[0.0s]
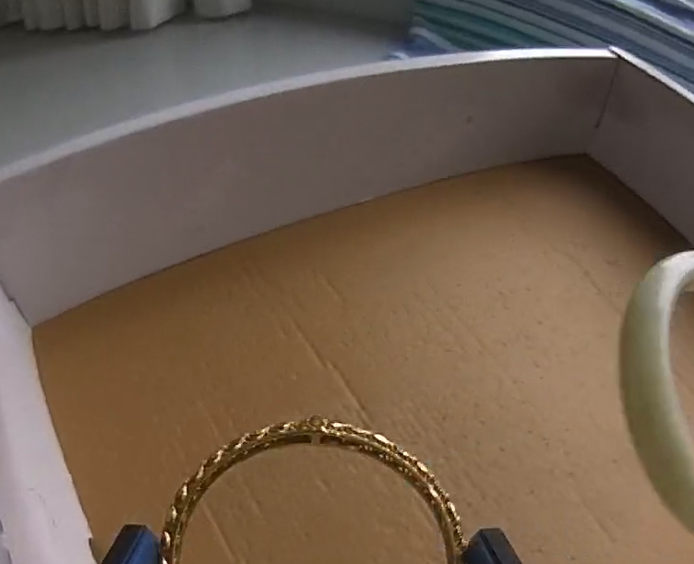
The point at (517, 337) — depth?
Approx. 0.293 m.
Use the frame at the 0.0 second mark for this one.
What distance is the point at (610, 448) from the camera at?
Approx. 0.248 m.
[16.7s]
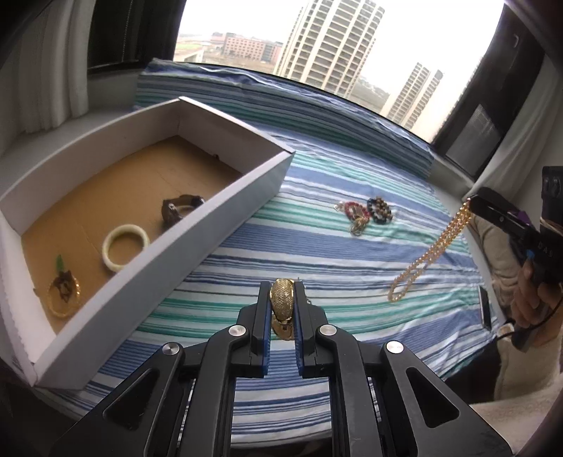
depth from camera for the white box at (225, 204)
Approx. 0.240 m.
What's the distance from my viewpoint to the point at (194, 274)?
Approx. 0.269 m.
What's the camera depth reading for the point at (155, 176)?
Approx. 0.347 m.
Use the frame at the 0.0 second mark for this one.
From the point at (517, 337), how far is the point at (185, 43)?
Approx. 0.479 m.
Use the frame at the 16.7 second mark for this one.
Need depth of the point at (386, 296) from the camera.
Approx. 0.343 m.
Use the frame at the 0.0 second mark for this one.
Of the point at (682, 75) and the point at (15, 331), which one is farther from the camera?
The point at (682, 75).
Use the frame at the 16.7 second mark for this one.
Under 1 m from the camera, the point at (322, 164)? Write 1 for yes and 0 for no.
1
